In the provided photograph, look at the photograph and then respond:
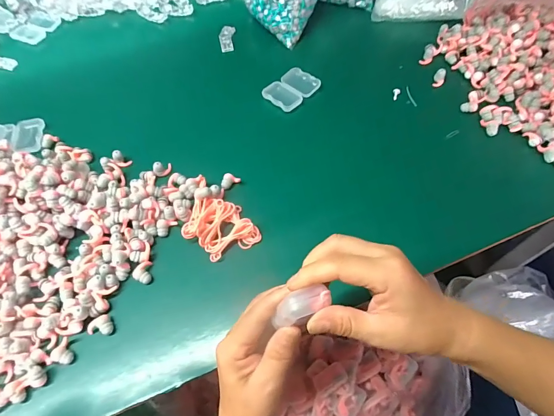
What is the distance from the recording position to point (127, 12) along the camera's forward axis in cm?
63.7

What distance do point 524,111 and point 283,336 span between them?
0.45 m

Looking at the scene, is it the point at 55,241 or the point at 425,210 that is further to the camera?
the point at 425,210

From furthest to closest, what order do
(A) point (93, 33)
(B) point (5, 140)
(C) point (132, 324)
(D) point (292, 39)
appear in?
(A) point (93, 33), (D) point (292, 39), (B) point (5, 140), (C) point (132, 324)

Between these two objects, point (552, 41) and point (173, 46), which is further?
point (173, 46)

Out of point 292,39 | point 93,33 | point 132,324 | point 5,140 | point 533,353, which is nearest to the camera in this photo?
point 533,353

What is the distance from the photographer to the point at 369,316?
24.4cm

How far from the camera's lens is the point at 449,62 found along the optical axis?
53.4cm

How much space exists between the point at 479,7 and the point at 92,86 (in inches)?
24.90

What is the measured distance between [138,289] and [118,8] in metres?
0.54

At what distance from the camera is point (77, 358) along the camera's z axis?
340 millimetres

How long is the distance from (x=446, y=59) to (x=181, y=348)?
0.54m

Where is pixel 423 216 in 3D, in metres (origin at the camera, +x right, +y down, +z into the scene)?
(0.219, 0.012, 0.520)

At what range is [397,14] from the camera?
0.58 m

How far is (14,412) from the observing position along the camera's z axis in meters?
0.32

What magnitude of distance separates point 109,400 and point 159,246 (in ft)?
0.51

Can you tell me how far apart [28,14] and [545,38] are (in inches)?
33.32

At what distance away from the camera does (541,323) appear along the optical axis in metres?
0.78

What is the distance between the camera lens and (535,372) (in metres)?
0.26

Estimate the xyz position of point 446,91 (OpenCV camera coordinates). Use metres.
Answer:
(0.245, -0.168, 0.505)

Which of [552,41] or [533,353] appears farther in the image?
[552,41]

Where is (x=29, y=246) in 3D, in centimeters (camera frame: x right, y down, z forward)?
(-27.1, 4.2, 38.3)

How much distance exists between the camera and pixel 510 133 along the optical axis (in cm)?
45.8
